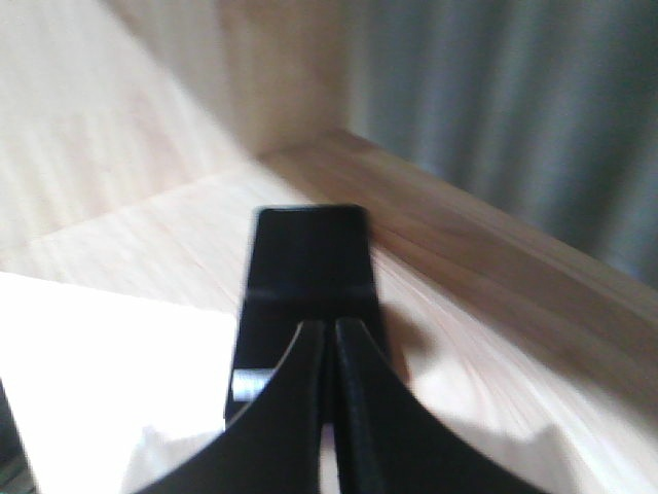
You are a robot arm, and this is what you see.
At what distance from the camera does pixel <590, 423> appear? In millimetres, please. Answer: 235 millimetres
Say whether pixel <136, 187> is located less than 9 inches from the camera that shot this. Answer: no
